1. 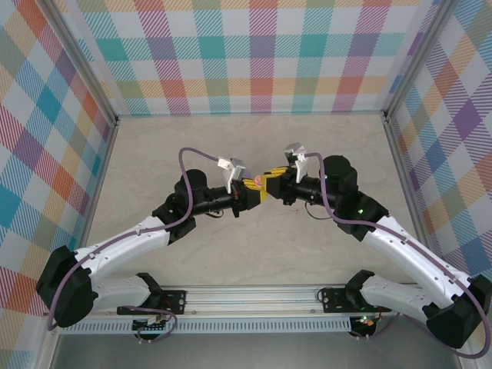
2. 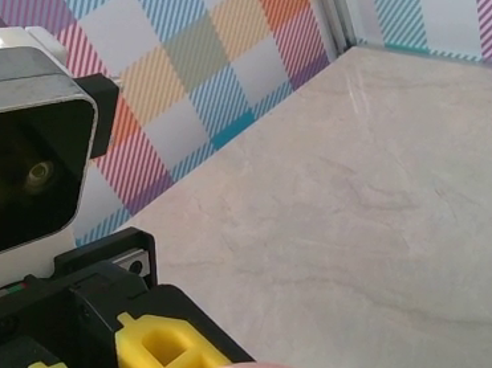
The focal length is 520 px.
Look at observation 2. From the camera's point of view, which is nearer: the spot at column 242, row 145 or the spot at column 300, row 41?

The spot at column 242, row 145

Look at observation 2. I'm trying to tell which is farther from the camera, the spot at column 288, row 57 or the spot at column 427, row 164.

The spot at column 288, row 57

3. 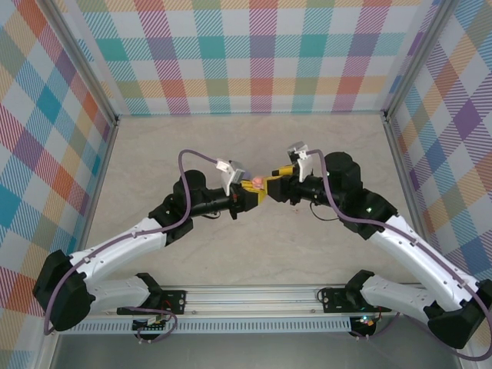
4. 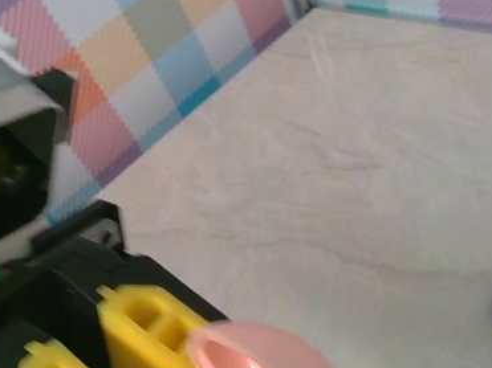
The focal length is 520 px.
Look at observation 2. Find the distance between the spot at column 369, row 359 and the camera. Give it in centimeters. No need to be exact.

Approximately 44 cm

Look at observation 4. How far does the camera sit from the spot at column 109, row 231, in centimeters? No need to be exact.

Approximately 19 cm

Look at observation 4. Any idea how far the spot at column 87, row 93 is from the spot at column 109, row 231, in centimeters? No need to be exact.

Approximately 60 cm

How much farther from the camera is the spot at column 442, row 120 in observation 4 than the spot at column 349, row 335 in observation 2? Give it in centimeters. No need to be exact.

12 cm

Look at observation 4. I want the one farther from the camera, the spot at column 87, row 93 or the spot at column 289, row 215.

The spot at column 87, row 93

